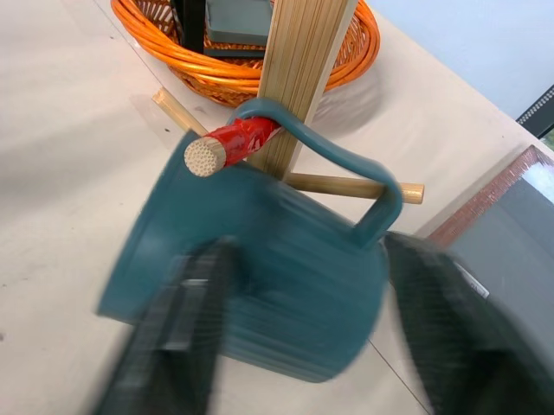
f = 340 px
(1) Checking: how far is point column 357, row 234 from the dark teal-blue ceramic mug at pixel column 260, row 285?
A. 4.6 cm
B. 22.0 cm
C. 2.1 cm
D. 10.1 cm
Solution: A
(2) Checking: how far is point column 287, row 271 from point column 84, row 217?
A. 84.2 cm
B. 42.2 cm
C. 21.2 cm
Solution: C
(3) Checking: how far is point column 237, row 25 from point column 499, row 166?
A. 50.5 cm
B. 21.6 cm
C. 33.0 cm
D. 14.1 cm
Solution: C
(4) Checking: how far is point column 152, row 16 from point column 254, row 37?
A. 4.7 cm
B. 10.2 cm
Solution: B
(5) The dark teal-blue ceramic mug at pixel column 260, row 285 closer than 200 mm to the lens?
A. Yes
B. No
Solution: A
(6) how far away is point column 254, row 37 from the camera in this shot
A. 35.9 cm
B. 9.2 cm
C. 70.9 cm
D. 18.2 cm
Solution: A
